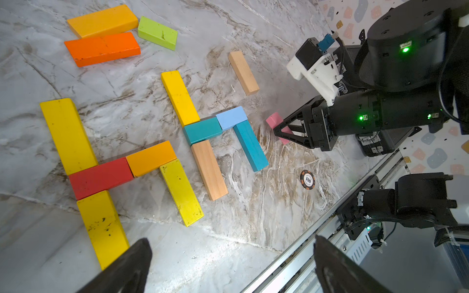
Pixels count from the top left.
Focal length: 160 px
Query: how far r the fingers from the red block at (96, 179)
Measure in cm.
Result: Something like 19.7 centimetres.
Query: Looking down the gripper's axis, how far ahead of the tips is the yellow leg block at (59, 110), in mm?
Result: Around 141 millimetres to go.
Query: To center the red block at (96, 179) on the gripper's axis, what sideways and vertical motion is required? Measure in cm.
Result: The sideways and vertical offset from the gripper's axis to the red block at (96, 179) is 16.5 centimetres left and 3.0 centimetres down.
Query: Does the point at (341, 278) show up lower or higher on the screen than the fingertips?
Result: The point at (341, 278) is lower in the 2D image.
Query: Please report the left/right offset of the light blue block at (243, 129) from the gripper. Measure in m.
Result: 0.022 metres right, approximately.
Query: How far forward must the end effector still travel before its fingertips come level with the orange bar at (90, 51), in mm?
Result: Roughly 209 millimetres ahead of the tips.
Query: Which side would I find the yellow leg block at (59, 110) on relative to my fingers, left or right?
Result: Should be left.
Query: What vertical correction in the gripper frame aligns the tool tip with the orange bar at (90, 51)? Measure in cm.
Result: The TCP, moving up or down in the gripper's frame to center on the orange bar at (90, 51), needs to go 10.3 centimetres up.
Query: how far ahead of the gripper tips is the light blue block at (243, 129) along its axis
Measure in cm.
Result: It's 23.0 centimetres.
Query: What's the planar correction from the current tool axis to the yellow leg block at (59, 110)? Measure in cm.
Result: The gripper should go 21.2 centimetres left and 4.0 centimetres up.
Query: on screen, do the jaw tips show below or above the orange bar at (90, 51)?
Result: The jaw tips appear below the orange bar at (90, 51) in the image.
